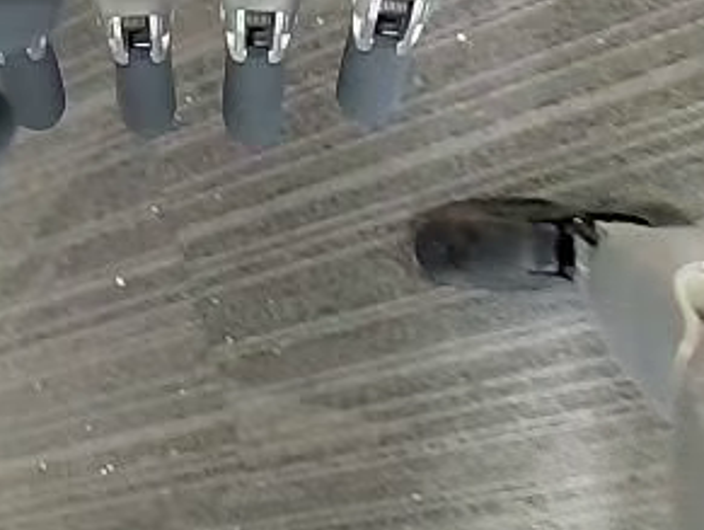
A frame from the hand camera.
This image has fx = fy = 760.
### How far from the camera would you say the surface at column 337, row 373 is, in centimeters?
About 67.3 cm.

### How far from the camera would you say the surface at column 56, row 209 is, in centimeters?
About 68.9 cm.

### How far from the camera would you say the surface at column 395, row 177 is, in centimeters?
About 64.1 cm.

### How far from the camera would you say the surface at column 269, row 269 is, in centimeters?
About 66.8 cm.

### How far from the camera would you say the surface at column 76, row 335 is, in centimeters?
About 70.4 cm.

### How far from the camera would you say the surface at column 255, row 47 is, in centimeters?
About 18.2 cm.

